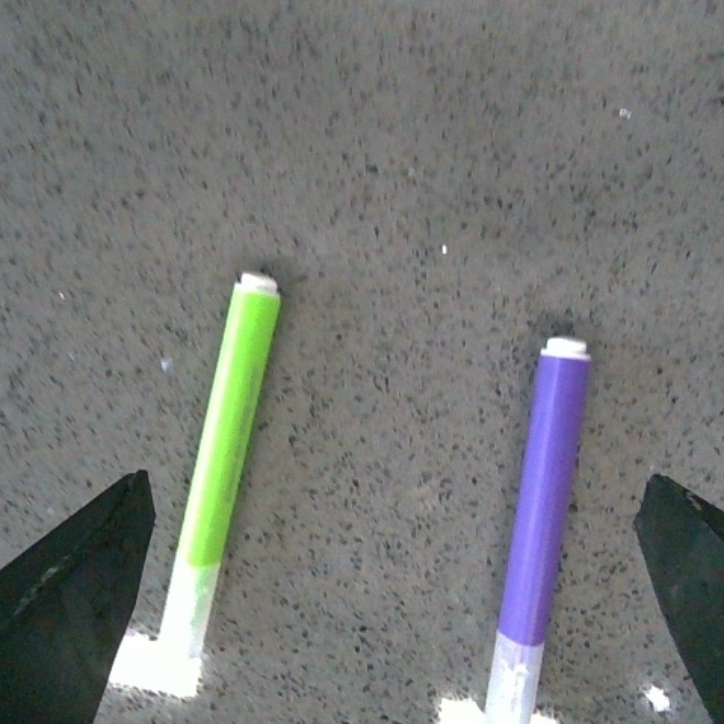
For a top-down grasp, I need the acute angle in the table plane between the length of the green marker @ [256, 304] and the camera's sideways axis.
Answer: About 77°
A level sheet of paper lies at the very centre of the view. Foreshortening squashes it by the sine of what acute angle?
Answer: About 87°
